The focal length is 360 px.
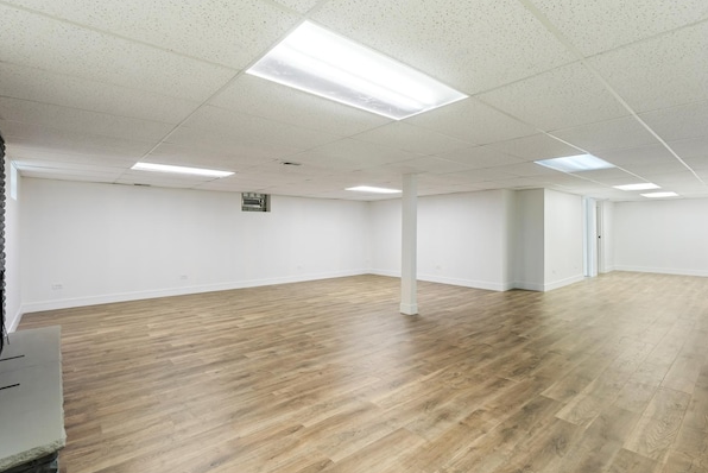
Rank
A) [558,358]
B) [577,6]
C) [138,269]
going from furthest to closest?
[138,269] > [558,358] > [577,6]

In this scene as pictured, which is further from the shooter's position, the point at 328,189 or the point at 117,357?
the point at 328,189

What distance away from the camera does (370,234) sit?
11.1 m

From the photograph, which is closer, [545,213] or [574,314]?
[574,314]

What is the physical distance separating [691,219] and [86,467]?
14108 millimetres

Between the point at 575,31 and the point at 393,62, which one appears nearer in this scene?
the point at 575,31

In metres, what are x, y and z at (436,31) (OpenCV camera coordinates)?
(0.36, -0.89, 1.56)

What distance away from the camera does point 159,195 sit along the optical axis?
7.32 m

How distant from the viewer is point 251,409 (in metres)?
2.74

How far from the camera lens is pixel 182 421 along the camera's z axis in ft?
8.44

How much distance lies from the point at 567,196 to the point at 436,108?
25.2 feet

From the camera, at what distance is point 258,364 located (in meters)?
3.66

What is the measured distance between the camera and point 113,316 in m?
5.64

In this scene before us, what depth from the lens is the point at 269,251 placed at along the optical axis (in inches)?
353

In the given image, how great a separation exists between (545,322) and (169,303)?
640cm

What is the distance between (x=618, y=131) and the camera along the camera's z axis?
305 centimetres

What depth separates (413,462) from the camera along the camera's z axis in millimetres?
2095

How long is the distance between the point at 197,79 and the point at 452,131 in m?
2.04

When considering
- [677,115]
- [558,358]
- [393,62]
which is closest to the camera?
[393,62]

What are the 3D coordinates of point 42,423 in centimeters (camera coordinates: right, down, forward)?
(-149, 89, 170)

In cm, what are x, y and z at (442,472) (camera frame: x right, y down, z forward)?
(50, 132, 201)

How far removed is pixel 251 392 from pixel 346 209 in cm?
788

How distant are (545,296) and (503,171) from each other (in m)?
3.39
